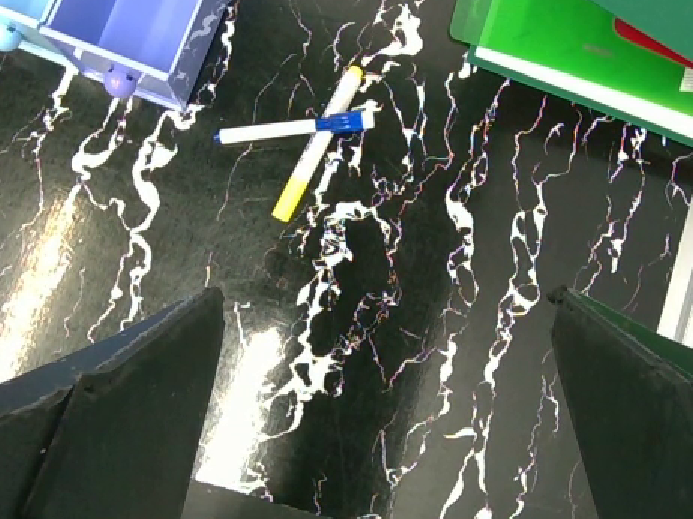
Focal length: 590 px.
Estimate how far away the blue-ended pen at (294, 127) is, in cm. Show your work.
True size ≈ 11.2 cm
Endpoints: (214, 136), (374, 119)
Size in pixels = √((374 - 214)² + (136 - 119)²) = 161 px
Depth = focal length · true size / size in pixels = 590 · 11.2 / 161 = 41.0 cm
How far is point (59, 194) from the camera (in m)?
0.40
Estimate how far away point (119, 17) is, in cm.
40.7
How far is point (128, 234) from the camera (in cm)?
40.0
